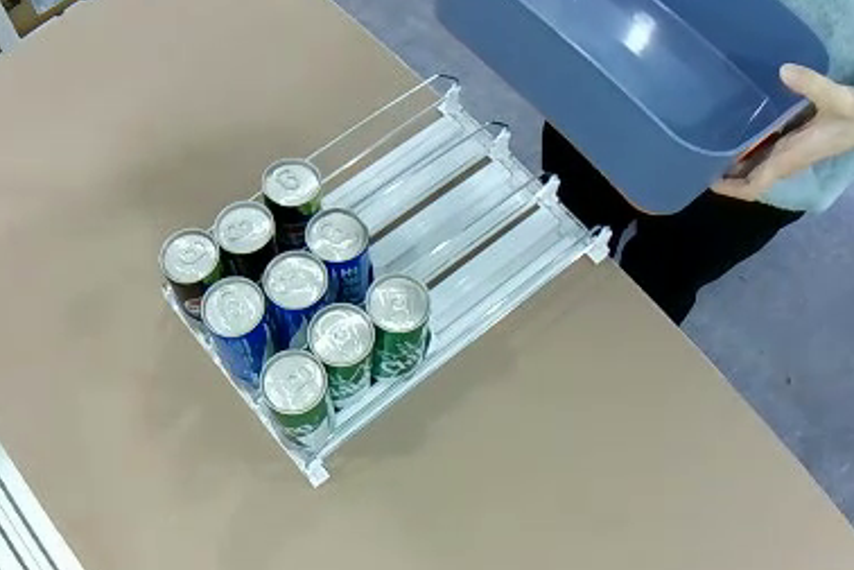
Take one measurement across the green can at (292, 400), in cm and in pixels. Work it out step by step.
Real span: about 4.8 cm
Edges: (265, 400), (328, 400)
Span in the image = 328 - 265 = 63 px
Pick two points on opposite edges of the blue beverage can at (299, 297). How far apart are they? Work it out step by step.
Real span: about 4.7 cm
Edges: (268, 304), (326, 292)
Span in the image = sqrt((326 - 268)^2 + (304 - 292)^2) = 59 px
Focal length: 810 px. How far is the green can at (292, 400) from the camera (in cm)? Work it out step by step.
Distance from the camera = focal length * real span / span in the image = 810 * 4.8 / 63 = 61.7 cm
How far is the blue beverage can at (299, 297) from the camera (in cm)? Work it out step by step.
Distance from the camera = focal length * real span / span in the image = 810 * 4.7 / 59 = 64.5 cm
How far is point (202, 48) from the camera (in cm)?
89.2
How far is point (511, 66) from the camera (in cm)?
58.1
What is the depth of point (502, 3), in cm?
53.0
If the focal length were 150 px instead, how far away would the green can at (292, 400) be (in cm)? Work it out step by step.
Distance from the camera = focal length * real span / span in the image = 150 * 4.8 / 63 = 11.4 cm
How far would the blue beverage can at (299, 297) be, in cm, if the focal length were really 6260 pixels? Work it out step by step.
Distance from the camera = focal length * real span / span in the image = 6260 * 4.7 / 59 = 498.7 cm
